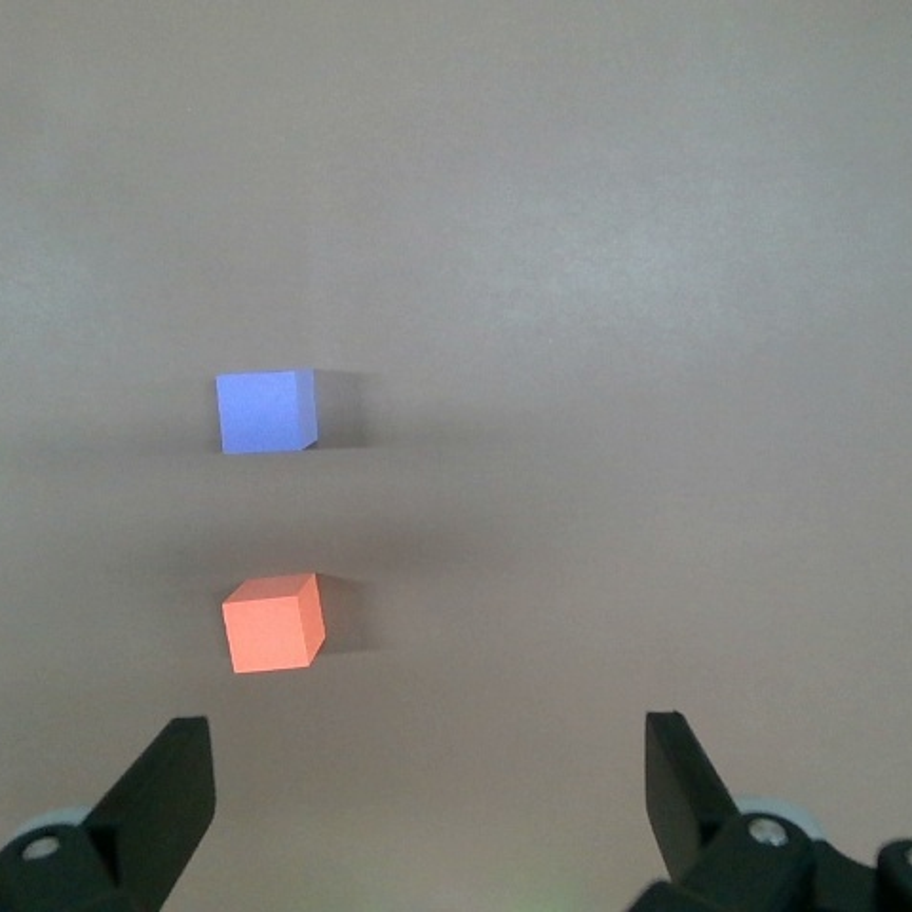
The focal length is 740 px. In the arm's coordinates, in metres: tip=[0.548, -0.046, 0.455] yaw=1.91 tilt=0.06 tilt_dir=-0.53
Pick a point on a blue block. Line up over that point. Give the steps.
Blue block: at (268, 409)
Spot straight below the gripper: (485, 444)
Offset right in the picture ≈ -0.161 m
Offset up in the picture ≈ 0.036 m
Picture right, in the arm's axes = (cos(yaw), sin(yaw)) = (cos(1.91), sin(1.91)) = (-0.333, 0.943)
Picture up, in the arm's axes = (-sin(yaw), cos(yaw)) = (-0.943, -0.333)
Move = offset right × picture right + offset up × picture up = -0.161 × (-0.333, 0.943) + 0.036 × (-0.943, -0.333) = (0.020, -0.164) m
New position = tip + move = (0.548, -0.046) + (0.020, -0.164) = (0.568, -0.210) m
Distance to move = √(0.020² + (-0.164)²) = 0.165 m
Lined up already (within 0.02 m)? 0.165 ≥ 0.02, so no
